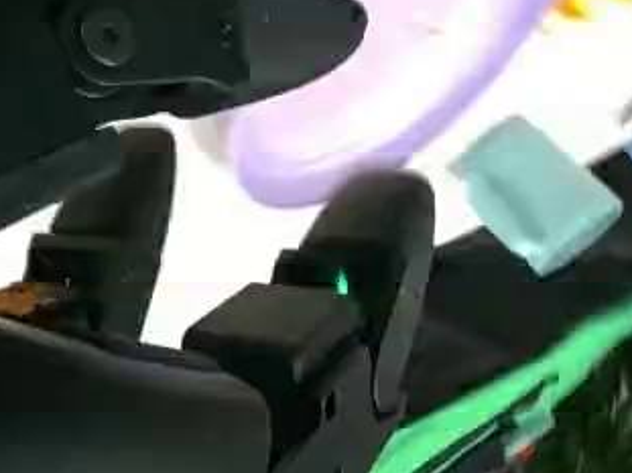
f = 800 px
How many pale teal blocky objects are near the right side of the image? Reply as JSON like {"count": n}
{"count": 1}
Is the spot at (527, 197) at a shallower depth than point (468, 441)?
Yep
How do point (574, 283) and point (478, 59) compare, which is closer to the camera?
Point (478, 59)
How far do you reckon the plate at (425, 15) is from point (474, 57)? (in inches)
About 2.3 inches
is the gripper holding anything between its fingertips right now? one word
No
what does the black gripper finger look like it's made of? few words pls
Matte black plastic or rubber
